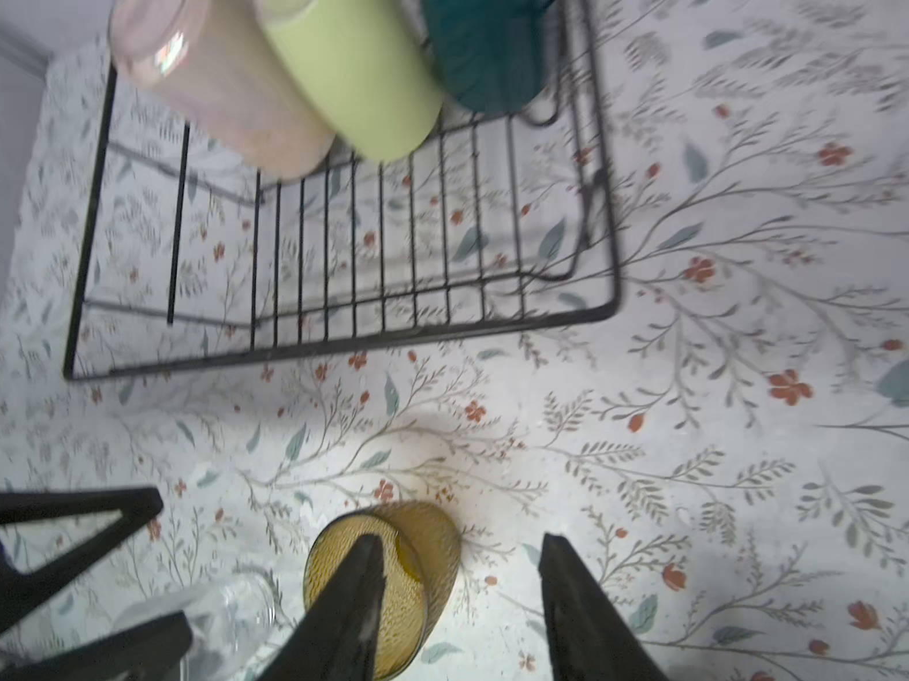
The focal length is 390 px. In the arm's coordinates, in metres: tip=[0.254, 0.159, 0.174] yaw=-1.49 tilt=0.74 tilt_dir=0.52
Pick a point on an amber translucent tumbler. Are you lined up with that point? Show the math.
Amber translucent tumbler: at (421, 542)
Going straight down, the gripper lands at: (554, 470)
Offset right in the picture ≈ -0.058 m
Offset up in the picture ≈ -0.026 m
Picture right, in the arm's axes = (cos(yaw), sin(yaw)) = (cos(-1.49), sin(-1.49)) = (0.081, -0.997)
Picture up, in the arm's axes = (-sin(yaw), cos(yaw)) = (0.997, 0.081)
Move = offset right × picture right + offset up × picture up = -0.058 × (0.081, -0.997) + (-0.026) × (0.997, 0.081) = (-0.031, 0.056) m
Target = tip + move = (0.254, 0.159) + (-0.031, 0.056) = (0.223, 0.215) m
Length of the move = √((-0.031)² + 0.056²) = 0.064 m
Lined up (within 0.02 m)? 0.064 ≥ 0.02, so no
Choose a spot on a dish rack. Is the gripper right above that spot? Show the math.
Dish rack: at (460, 241)
Going straight down, the gripper lands at: (554, 470)
Offset right in the picture ≈ -0.061 m
Offset up in the picture ≈ 0.153 m
Picture right, in the arm's axes = (cos(yaw), sin(yaw)) = (cos(-1.49), sin(-1.49)) = (0.081, -0.997)
Picture up, in the arm's axes = (-sin(yaw), cos(yaw)) = (0.997, 0.081)
Move = offset right × picture right + offset up × picture up = -0.061 × (0.081, -0.997) + 0.153 × (0.997, 0.081) = (0.148, 0.073) m
Target = tip + move = (0.254, 0.159) + (0.148, 0.073) = (0.402, 0.232) m
Length of the move = √(0.148² + 0.073²) = 0.165 m
Lined up (within 0.02 m)? 0.165 ≥ 0.02, so no
